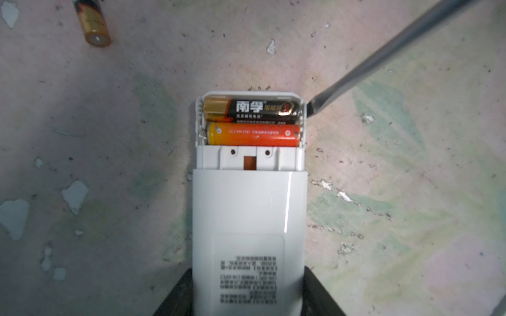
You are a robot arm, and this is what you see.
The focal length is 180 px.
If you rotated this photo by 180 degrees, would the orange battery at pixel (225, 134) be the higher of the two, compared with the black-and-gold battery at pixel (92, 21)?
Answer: yes
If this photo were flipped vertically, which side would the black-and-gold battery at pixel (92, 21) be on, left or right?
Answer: left
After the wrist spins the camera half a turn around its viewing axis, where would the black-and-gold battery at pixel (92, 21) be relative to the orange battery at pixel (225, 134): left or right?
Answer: right
